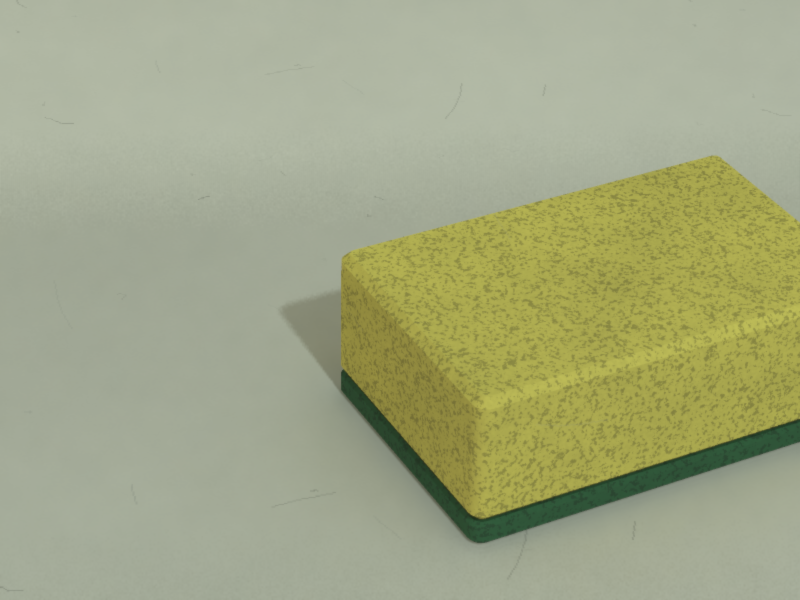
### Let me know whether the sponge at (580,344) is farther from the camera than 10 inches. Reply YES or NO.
YES.

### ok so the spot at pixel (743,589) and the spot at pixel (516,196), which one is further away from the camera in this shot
spot at pixel (516,196)

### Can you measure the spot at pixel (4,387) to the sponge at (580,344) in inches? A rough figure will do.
6

